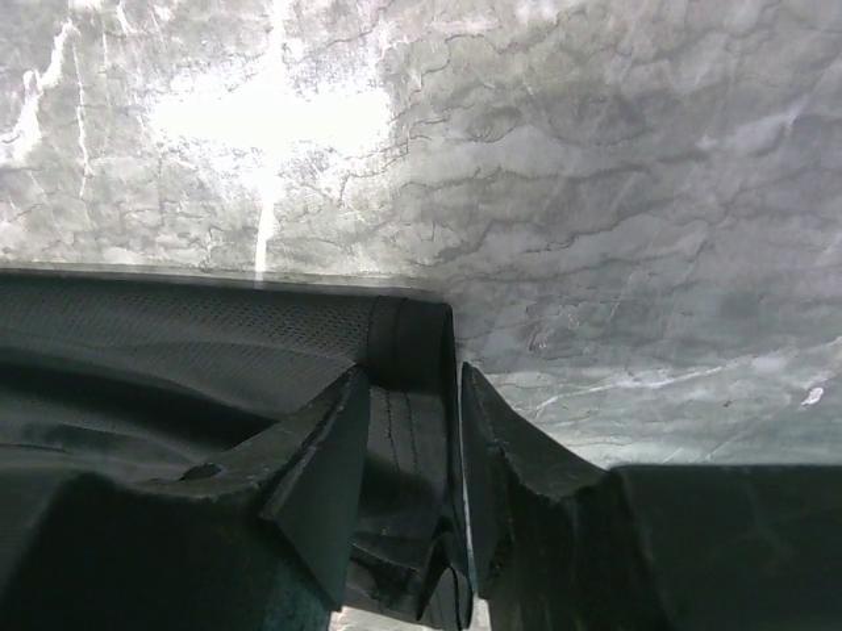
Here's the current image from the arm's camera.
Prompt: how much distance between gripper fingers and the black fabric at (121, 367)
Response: 101mm

